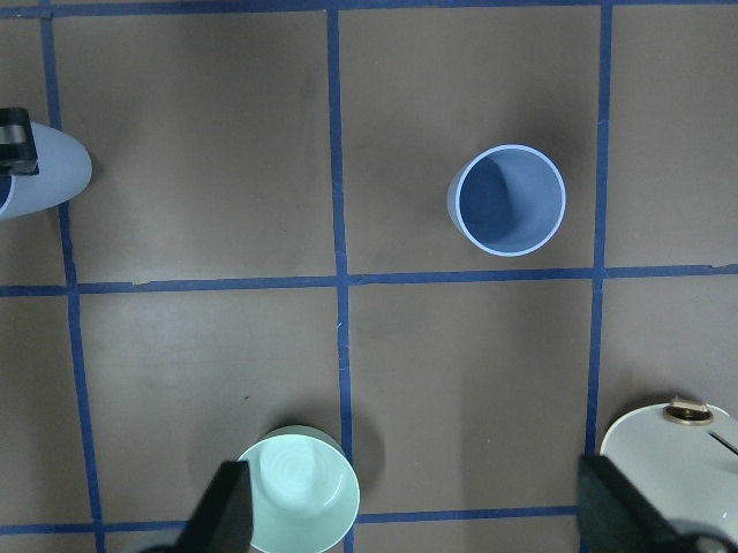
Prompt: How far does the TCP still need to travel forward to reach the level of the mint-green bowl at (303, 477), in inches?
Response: 13.4 in

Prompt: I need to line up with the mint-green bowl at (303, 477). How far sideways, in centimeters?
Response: left 7.8 cm

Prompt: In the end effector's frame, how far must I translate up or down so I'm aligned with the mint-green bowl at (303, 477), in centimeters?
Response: down 17.5 cm

